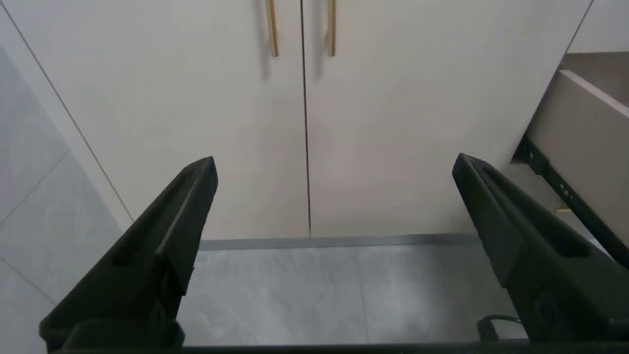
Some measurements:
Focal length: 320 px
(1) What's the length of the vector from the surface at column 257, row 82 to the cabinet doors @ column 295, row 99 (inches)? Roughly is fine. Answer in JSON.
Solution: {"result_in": 3}
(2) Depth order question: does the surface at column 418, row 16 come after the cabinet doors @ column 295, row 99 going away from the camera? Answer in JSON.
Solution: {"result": false}
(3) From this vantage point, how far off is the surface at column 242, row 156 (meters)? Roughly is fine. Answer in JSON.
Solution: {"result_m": 0.62}
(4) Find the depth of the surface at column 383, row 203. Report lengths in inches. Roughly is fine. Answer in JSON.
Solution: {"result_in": 28}
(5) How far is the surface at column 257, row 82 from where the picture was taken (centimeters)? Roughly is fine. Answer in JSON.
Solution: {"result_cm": 52}
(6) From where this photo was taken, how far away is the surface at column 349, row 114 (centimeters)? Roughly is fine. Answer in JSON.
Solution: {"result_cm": 56}
